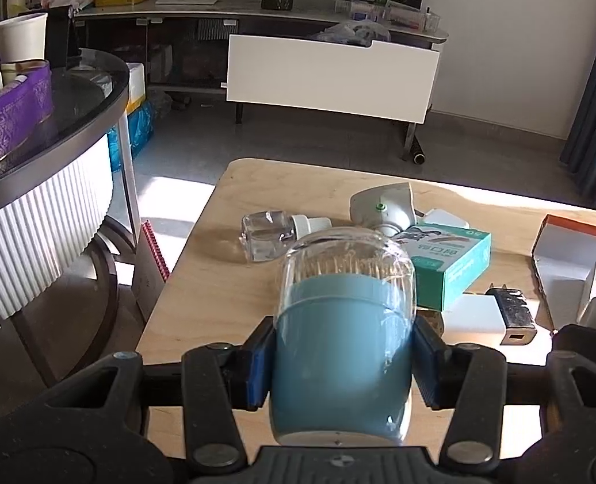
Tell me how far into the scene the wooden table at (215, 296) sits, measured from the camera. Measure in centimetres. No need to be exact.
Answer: 28 centimetres.
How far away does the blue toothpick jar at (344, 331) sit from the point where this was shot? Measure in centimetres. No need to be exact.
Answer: 11 centimetres.
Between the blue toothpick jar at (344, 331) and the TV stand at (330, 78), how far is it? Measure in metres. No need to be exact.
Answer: 0.99 metres.
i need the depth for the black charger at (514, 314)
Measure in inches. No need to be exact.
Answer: 10 inches.
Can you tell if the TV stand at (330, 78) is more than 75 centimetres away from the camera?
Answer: Yes.
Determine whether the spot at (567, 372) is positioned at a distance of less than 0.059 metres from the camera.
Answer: No.
